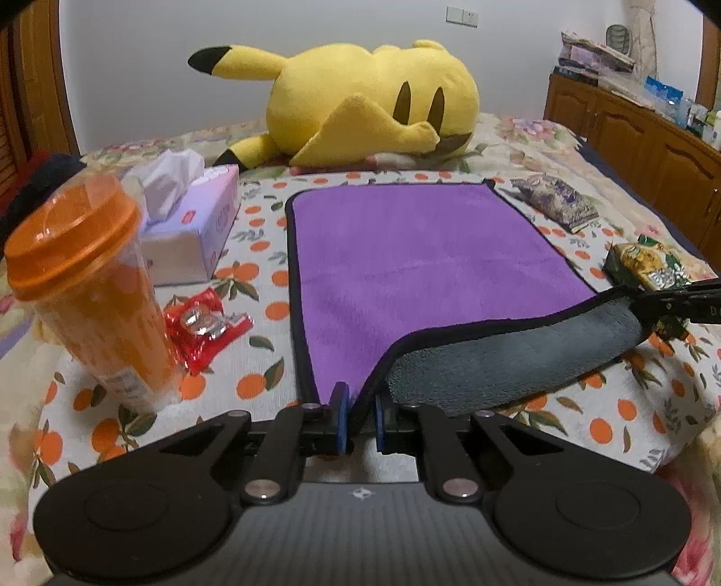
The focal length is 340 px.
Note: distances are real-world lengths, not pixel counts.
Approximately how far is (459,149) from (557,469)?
24.18 inches

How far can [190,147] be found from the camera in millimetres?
634

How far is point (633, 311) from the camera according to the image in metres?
0.216

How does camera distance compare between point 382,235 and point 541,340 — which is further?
point 382,235

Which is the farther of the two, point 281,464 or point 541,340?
point 541,340

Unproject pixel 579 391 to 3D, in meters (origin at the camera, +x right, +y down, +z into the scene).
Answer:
(0.162, 0.059, 0.209)

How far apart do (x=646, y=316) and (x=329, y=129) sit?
17.73 inches

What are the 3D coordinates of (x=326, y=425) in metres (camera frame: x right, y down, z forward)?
(-0.011, 0.034, 0.098)

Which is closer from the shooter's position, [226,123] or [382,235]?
[382,235]

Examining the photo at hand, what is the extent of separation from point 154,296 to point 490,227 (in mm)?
343

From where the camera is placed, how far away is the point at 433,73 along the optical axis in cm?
46.2

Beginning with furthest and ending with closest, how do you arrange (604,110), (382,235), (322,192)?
(604,110), (322,192), (382,235)

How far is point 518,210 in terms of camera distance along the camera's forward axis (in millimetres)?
405

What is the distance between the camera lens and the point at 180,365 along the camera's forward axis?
0.670 feet

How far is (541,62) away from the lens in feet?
4.163

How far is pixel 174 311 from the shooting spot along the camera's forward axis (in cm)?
25.1

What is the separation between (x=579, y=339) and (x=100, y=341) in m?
0.302

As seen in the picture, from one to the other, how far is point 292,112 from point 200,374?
43.5 centimetres

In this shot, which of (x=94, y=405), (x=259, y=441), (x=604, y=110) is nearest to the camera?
(x=259, y=441)

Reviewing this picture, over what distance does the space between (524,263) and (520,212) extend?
0.432 ft

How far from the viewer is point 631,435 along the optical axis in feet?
0.576

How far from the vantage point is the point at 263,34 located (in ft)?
3.426

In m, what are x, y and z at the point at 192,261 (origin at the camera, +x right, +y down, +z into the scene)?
(-0.148, -0.044, 0.261)
